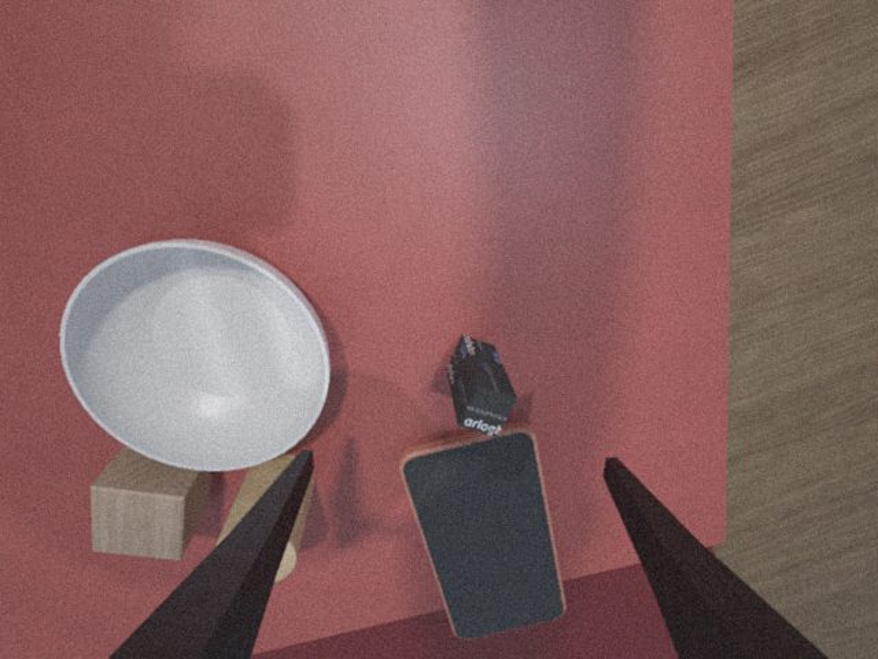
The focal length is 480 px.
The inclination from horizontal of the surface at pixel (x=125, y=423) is 81°.
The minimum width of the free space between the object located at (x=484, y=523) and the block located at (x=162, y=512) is 3.8 inches.
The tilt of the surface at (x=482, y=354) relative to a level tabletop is 90°.
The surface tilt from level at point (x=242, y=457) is 83°.
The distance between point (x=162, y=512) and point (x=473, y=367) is 6.0 inches.
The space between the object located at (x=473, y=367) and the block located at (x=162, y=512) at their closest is 5.0 inches.
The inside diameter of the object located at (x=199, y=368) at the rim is 3.9 inches.
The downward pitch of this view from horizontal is 66°.
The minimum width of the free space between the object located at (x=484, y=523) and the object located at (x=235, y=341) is 2.3 inches.
